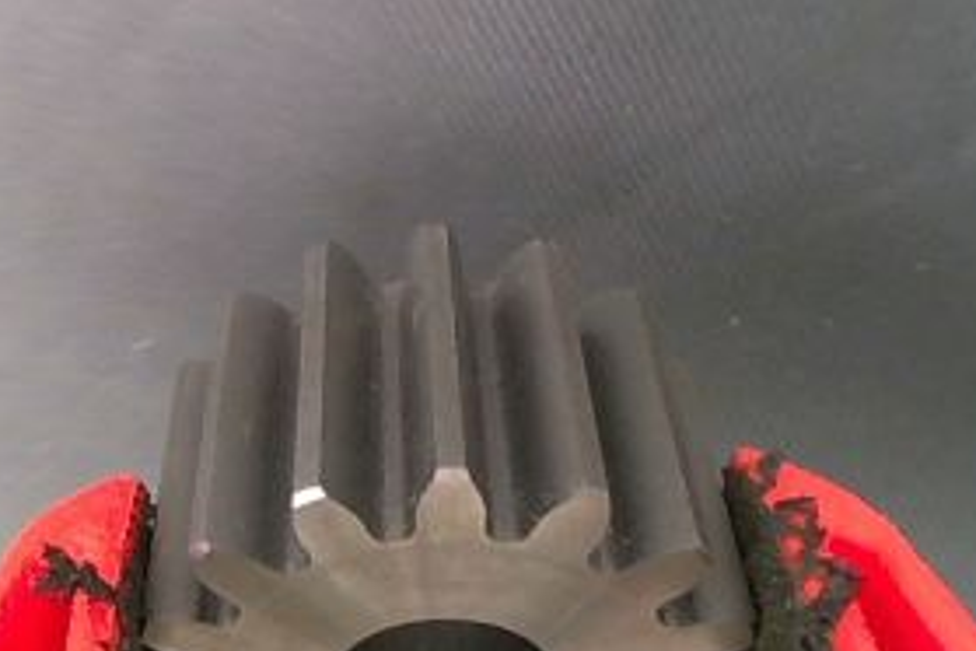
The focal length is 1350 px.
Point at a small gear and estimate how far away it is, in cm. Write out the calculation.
Position in the image: (439, 596)
Opposite edges: (163, 508), (737, 567)
Span in the image = √((737 - 163)² + (567 - 508)²) = 577 px
Real span ≈ 3.7 cm
Distance from the camera = focal length · real span / span in the image = 1350 · 3.7 / 577 = 8.7 cm
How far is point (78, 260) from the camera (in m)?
0.152
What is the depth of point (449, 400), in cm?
8.2
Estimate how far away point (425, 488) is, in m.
0.078
